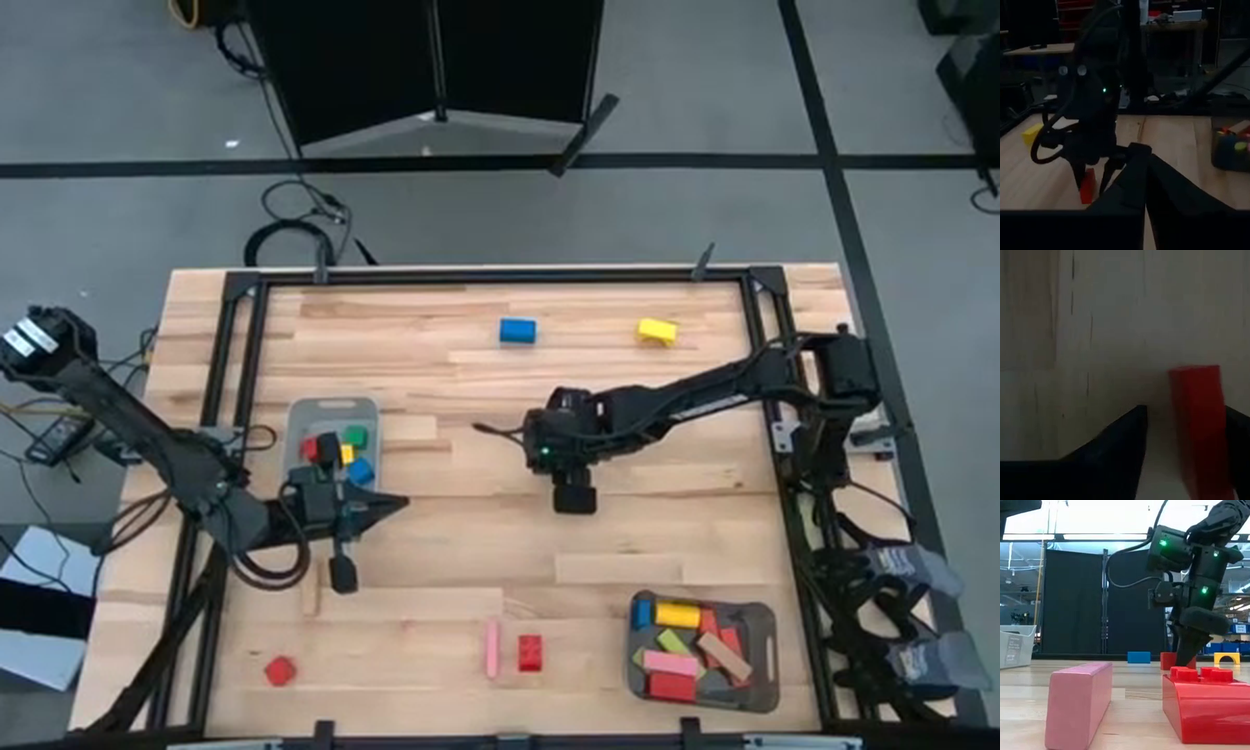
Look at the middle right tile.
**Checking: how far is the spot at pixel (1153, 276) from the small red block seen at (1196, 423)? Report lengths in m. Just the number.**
0.068

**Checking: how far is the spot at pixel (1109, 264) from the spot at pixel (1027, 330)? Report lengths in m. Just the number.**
0.046

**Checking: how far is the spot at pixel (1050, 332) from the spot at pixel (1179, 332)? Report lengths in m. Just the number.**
0.057

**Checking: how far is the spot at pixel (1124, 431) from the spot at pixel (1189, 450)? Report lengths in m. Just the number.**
0.028

